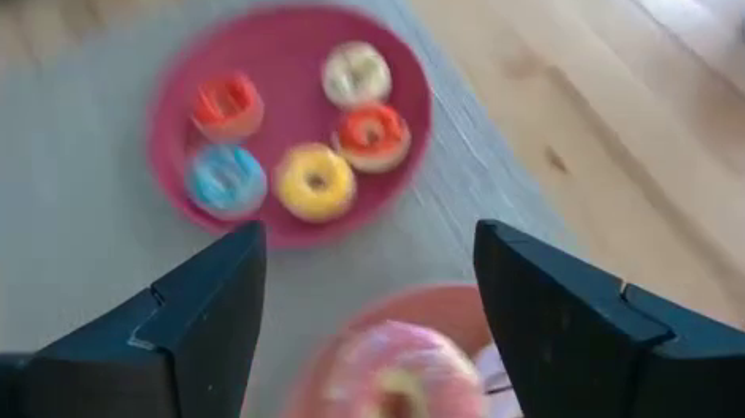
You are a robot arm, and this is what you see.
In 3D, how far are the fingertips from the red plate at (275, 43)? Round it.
Around 0.32 m to the red plate at (275, 43).

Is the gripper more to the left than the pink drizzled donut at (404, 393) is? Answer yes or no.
Yes

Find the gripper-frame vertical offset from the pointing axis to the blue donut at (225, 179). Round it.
Move the gripper 0.08 m down.

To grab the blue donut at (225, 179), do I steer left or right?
It's left for the blue donut at (225, 179).

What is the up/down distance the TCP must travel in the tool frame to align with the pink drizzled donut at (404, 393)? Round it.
Go 0.14 m down.

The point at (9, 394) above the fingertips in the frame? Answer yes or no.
No.

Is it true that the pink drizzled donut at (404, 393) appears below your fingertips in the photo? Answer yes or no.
Yes.

